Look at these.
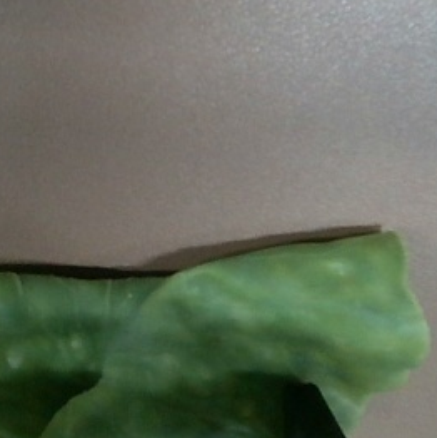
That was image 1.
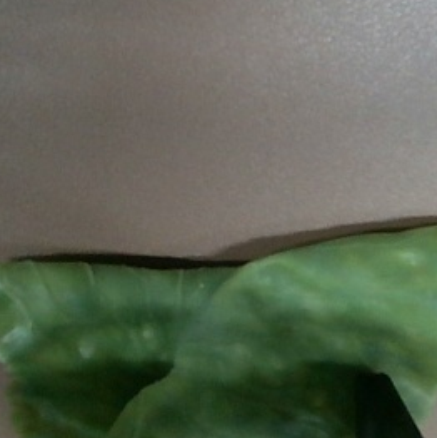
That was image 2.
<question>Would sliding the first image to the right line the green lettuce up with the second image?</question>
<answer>Yes.</answer>
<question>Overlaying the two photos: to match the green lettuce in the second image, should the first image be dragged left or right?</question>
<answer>Right.</answer>
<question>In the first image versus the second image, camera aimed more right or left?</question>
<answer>Right.</answer>
